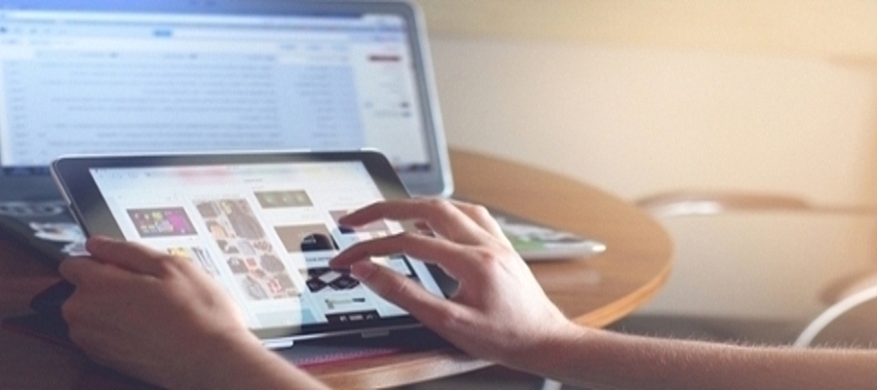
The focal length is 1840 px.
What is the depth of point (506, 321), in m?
1.207
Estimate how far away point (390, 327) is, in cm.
117.1
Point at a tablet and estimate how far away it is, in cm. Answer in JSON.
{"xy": [256, 229], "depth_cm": 119.9}
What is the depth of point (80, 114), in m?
1.387
